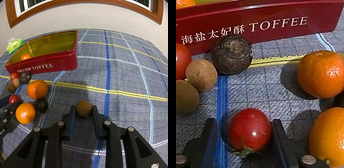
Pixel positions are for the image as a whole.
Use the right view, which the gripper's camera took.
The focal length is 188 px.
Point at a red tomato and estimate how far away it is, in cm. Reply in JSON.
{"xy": [249, 133], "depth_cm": 10.4}
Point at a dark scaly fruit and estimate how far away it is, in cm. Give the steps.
Pixel: (231, 54)
Endpoints: (230, 35), (232, 75)
Size in the image = √((232 − 230)² + (75 − 35)²) = 40 px
Physical size ≈ 3.3 cm
Depth = focal length × physical size / size in the image = 188 × 3.3 / 40 = 15.5 cm
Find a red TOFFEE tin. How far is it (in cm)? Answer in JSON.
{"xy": [230, 27], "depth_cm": 15.9}
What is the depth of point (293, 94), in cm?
14.7
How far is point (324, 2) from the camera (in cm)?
16.1
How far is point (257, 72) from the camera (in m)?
0.16
